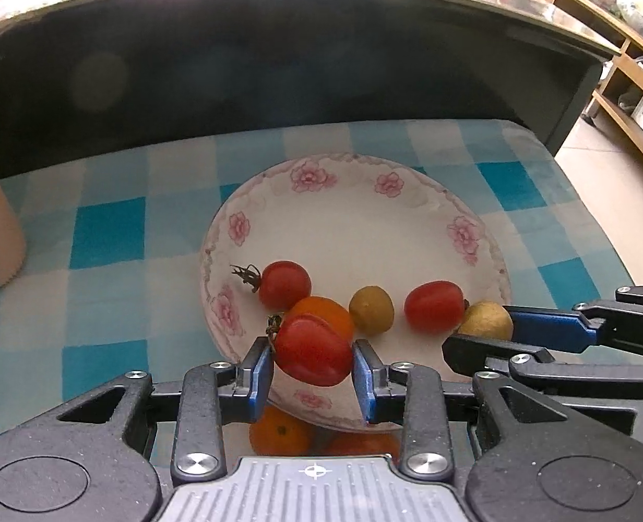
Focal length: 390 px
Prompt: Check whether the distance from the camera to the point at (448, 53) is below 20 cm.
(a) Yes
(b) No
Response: (b)

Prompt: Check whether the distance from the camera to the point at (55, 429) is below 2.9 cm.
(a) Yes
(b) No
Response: (b)

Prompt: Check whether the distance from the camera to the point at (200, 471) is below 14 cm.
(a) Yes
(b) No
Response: (a)

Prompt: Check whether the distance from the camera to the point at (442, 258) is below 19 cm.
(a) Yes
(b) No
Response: (b)

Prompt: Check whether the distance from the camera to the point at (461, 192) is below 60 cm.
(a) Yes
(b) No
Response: (a)

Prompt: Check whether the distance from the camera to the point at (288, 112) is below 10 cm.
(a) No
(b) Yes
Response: (a)

